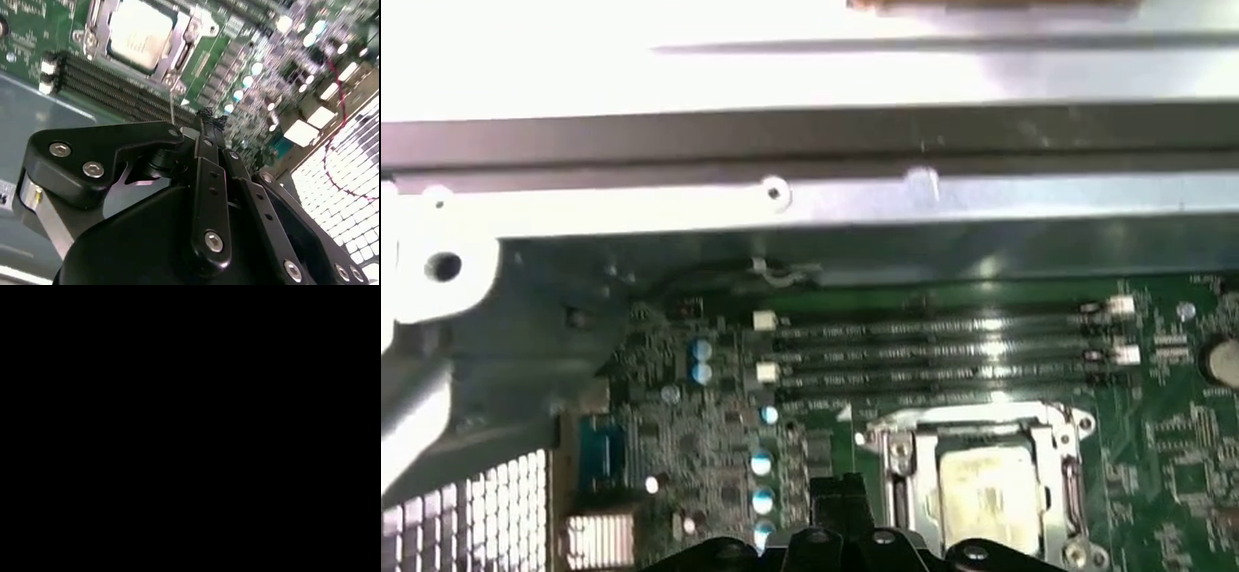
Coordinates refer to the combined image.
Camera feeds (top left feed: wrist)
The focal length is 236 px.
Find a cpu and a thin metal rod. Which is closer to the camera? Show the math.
Cpu: pixel (137, 34), depth ≈ 17.8 cm
Thin metal rod: pixel (171, 101), depth ≈ 21.7 cm
Compare the depths: 17.8 < 21.7
Answer: cpu
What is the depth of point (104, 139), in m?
0.085
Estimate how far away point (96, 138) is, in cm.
8.4
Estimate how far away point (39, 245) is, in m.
0.131
